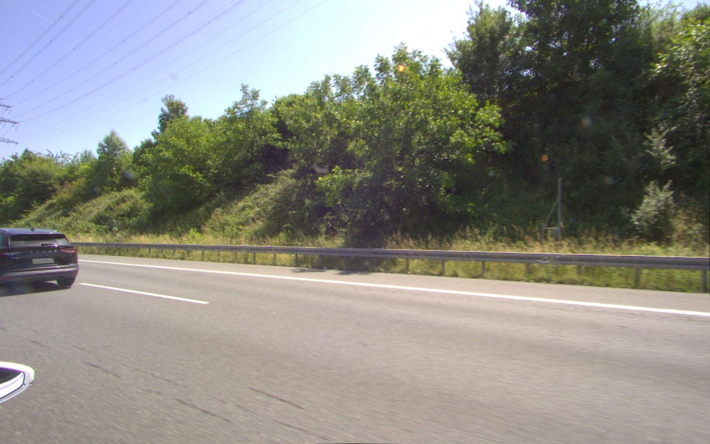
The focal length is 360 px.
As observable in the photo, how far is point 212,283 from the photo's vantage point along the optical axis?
10491mm

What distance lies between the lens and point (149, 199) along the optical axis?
33.6 metres

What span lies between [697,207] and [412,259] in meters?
9.98

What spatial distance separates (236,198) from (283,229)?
29.3 ft

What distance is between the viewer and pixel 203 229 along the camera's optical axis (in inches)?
994

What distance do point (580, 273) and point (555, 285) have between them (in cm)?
88

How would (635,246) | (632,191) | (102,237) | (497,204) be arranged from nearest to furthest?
(635,246), (632,191), (497,204), (102,237)

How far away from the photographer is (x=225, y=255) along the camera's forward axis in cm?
1851

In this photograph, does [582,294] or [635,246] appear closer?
[582,294]

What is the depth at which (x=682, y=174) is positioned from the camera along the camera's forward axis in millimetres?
14002

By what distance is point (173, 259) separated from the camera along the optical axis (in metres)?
19.8

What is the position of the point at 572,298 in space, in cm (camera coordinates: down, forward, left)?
(149, 811, -484)

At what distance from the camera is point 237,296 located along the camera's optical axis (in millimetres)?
8352

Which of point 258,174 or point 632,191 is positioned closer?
point 632,191

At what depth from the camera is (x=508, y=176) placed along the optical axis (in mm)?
18843

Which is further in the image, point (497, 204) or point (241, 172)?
point (241, 172)

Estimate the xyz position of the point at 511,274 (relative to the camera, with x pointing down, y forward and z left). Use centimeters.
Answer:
(136, 1129, -485)

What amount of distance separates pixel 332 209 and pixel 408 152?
609 centimetres

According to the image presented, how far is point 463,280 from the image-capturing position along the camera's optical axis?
36.3 feet

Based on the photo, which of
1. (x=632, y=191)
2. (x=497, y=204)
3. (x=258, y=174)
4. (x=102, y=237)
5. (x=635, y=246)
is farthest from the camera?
(x=102, y=237)

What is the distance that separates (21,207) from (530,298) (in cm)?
6915

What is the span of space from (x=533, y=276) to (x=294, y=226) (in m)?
13.3

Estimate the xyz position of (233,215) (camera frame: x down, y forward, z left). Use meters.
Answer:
(-0.85, 24.20, 8.10)
